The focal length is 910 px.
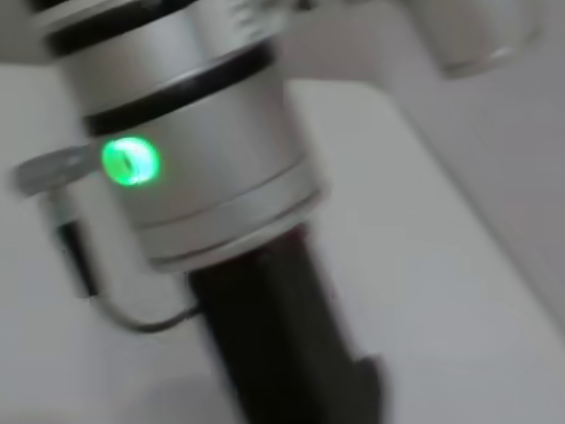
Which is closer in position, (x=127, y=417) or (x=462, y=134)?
(x=127, y=417)

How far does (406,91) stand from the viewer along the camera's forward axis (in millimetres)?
776

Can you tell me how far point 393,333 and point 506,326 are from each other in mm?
88

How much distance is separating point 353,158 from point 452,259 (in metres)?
0.12

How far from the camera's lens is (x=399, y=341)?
552 millimetres

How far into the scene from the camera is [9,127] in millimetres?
593

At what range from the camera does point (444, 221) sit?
2.169ft

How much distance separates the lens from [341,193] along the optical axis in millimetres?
656

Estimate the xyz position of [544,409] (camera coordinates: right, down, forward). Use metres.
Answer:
(0.158, 0.119, 0.550)

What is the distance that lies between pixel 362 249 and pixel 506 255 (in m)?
0.12

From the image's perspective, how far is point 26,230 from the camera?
522 mm

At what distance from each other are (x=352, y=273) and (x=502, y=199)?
0.15 metres

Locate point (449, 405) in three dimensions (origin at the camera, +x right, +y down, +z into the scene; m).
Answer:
(0.097, 0.112, 0.531)

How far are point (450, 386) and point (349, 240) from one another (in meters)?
0.12

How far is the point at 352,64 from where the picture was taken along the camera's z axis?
0.86m

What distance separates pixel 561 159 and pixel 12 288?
1.175ft

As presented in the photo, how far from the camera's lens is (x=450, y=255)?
2.074 ft

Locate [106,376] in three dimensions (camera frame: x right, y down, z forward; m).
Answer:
(-0.084, 0.079, 0.454)

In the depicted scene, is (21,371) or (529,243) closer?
(21,371)

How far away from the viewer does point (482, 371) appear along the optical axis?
55.5cm
